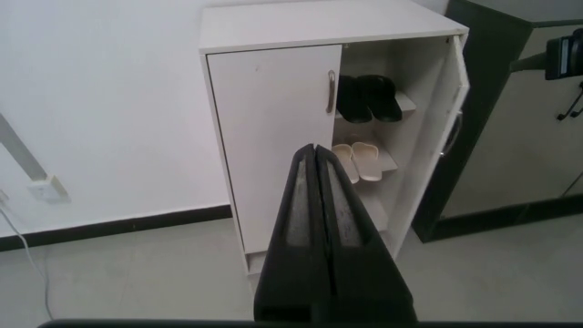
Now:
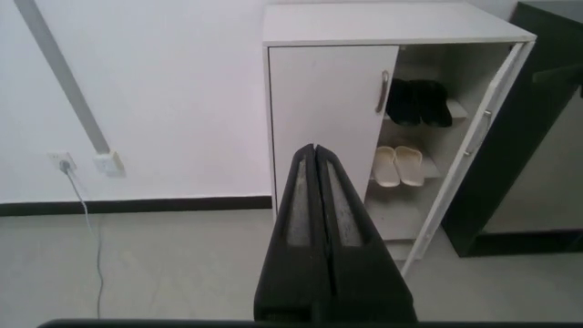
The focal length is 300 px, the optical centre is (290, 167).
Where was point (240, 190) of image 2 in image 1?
[199, 202]
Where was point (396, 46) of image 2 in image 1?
[340, 45]
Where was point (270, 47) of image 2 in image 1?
[208, 54]
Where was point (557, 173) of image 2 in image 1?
[500, 155]
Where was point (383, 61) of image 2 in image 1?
[328, 61]
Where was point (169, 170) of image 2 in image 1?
[119, 190]
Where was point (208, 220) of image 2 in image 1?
[168, 237]
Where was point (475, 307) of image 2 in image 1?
[440, 290]
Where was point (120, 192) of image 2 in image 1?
[65, 219]
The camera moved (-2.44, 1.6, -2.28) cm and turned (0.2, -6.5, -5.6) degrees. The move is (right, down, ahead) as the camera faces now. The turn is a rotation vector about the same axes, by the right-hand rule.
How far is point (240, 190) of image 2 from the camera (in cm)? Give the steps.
In image 1: (199, 202)
Lens distortion: small
Without the rotation = (199, 202) rotated by (-0.2, 6.5, 5.6) degrees = (232, 195)
Parallax in x = 232 − 240 = -8 px, too small to triangulate
Estimated depth ≈ 114.4 cm
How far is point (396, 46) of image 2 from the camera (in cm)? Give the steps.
In image 1: (340, 45)
Lens distortion: small
Without the rotation = (340, 45) rotated by (-0.2, 6.5, 5.6) degrees = (388, 50)
Parallax in x = 388 − 396 = -8 px, too small to triangulate
Estimated depth ≈ 54.2 cm
